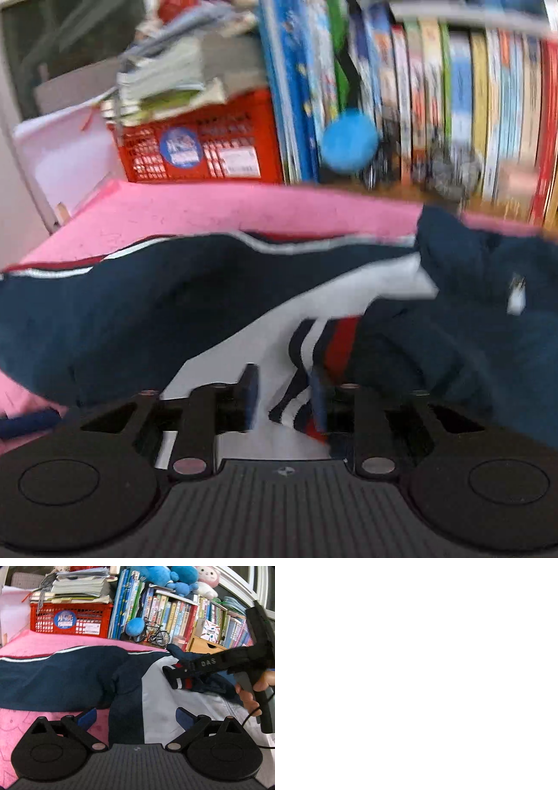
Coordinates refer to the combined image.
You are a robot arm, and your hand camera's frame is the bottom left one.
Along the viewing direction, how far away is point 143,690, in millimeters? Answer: 209
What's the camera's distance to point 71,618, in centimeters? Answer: 40.7
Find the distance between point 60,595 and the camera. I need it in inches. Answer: 12.8
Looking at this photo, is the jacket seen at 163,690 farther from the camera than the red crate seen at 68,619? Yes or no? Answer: No
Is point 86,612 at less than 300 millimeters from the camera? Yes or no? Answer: No
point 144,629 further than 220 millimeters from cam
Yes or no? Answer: Yes
